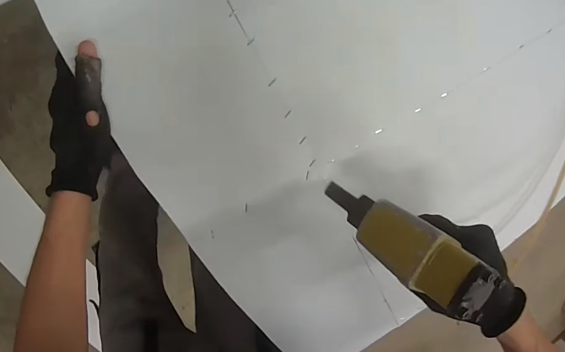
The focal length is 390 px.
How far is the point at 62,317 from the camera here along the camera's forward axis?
265 mm

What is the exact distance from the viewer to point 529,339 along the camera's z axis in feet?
0.935

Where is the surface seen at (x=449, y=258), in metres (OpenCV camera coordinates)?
(0.119, 0.060, 0.254)

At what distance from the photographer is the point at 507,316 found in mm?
291

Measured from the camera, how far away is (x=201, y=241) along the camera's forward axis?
405 mm

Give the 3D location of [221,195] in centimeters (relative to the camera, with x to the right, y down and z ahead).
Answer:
(-6.2, 2.0, 39.2)

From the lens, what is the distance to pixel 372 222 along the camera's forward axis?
31.7cm

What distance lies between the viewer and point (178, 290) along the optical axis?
31.35 inches

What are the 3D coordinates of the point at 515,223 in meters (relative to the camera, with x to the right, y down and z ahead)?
(0.363, 0.078, 0.520)

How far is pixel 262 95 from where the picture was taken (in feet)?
1.192

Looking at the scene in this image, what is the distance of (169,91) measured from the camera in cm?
34.1

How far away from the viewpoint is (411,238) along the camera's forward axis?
27.8 centimetres
